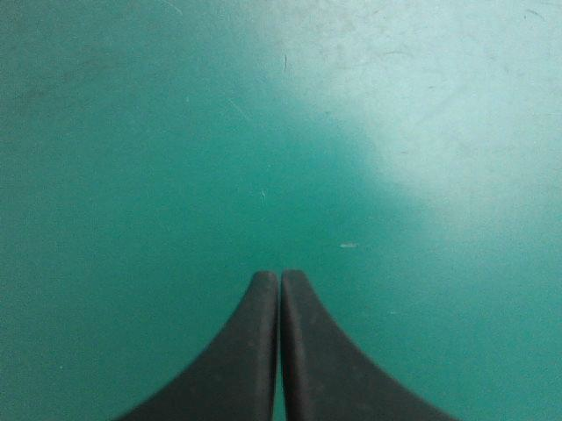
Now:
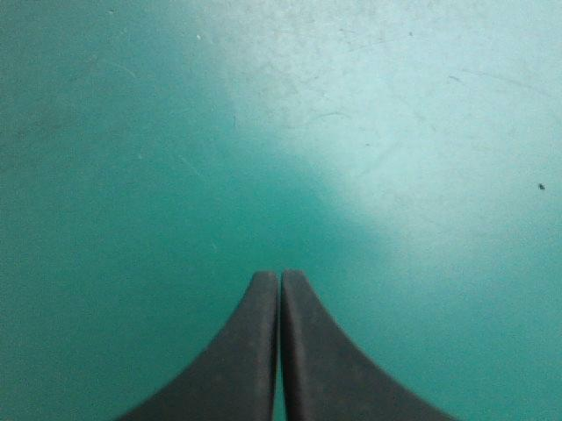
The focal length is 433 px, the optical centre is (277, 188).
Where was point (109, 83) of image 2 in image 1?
[155, 21]
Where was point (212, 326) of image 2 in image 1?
hidden
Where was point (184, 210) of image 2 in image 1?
[231, 155]
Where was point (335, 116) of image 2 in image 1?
[396, 55]
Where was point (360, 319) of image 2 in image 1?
[413, 275]
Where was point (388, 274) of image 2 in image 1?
[446, 229]
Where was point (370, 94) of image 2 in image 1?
[436, 30]
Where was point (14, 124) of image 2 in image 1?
[60, 64]
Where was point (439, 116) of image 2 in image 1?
[514, 55]
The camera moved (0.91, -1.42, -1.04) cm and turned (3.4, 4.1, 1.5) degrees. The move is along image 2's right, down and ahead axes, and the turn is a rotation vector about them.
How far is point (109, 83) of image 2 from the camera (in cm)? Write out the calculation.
Same point in image 1: (155, 21)
Lens distortion: small
Corrected for the turn = (155, 21) rotated by (-3.4, -4.1, -1.5) degrees = (120, 50)
Disparity in y = 50 − 83 = -33 px
Pixels from centre = 50 − 188 = -138 px
Depth = (focal length × move down − pixels from centre × move ahead) / disparity = (433 × (-1.42) − (-138) × (-1.04)) / (-33) = (-614.86 − 143.52) / (-33) = -758.38 / (-33) = 23.0 cm
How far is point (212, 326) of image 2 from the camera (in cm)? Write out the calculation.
Same point in image 1: hidden, so can't triangulate
Estimated depth ≈ 23.0 cm
